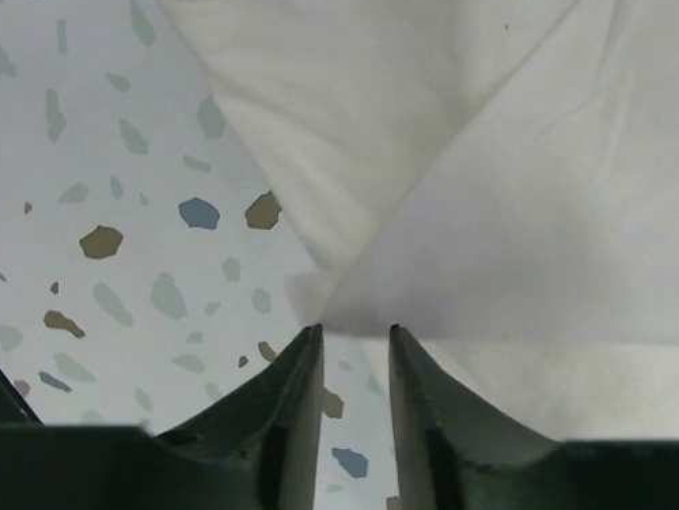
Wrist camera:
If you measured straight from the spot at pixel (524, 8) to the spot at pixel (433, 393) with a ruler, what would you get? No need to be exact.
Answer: 12 cm
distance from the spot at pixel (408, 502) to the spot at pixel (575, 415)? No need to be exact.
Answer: 12 cm
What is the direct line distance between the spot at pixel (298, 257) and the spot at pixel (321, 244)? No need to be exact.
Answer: 1 cm
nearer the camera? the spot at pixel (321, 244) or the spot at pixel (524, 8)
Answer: the spot at pixel (524, 8)
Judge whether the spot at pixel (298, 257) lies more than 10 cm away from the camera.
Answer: yes
